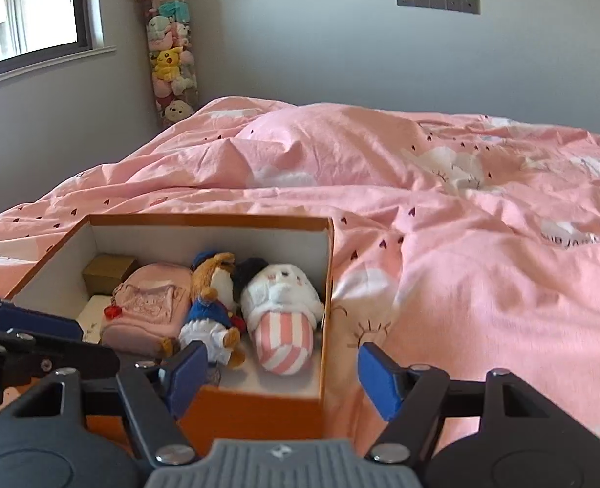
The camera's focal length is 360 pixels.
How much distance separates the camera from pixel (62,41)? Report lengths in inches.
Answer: around 56.7 in
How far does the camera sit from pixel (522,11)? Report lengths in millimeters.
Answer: around 1354 mm
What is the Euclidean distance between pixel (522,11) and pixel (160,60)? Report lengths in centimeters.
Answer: around 201.4 cm
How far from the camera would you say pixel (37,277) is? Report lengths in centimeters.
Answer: around 30.9 cm
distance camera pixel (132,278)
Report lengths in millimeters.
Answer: around 375 mm
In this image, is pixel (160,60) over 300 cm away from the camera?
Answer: no
